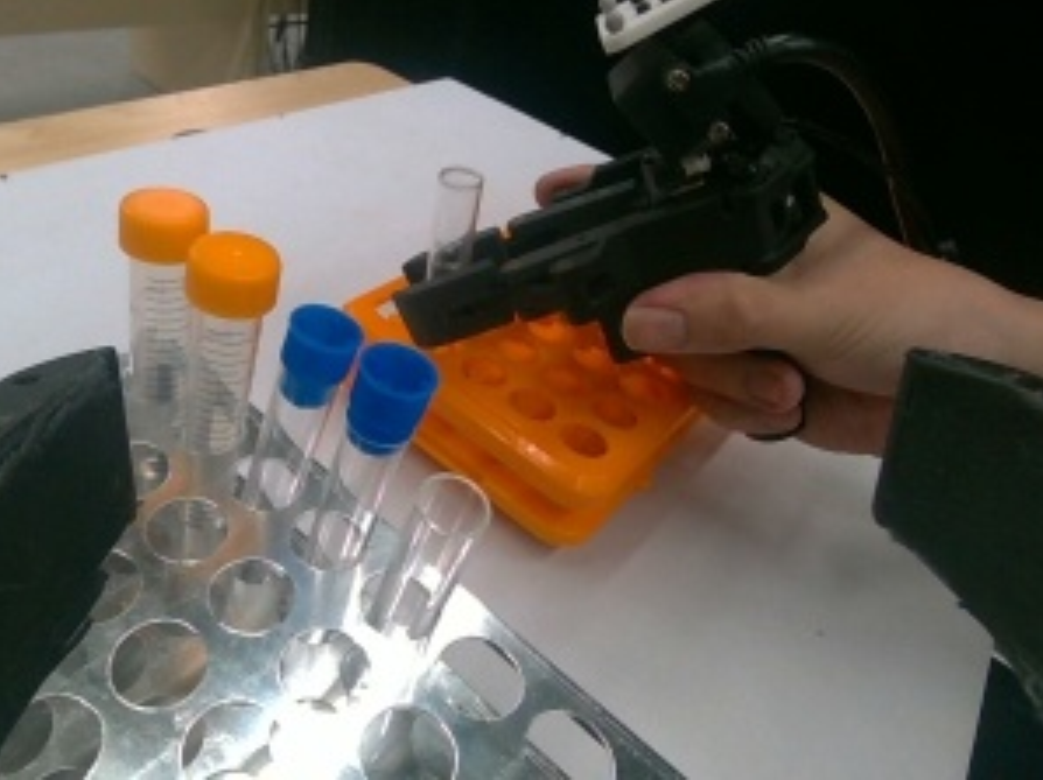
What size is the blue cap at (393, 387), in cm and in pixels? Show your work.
Real span ≈ 2.2 cm
Edge pixels: (377, 451), (405, 346)
Span in the image = √((405 - 377)² + (451 - 346)²) = 109 px
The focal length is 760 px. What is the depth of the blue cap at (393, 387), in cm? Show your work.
Distance from the camera = focal length × real span / span in the image = 760 × 2.2 / 109 = 15.3 cm
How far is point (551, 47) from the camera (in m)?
1.278
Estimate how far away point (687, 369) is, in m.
0.273
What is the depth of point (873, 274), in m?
0.233
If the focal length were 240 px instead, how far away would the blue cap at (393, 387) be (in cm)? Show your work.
Distance from the camera = focal length × real span / span in the image = 240 × 2.2 / 109 = 4.8 cm
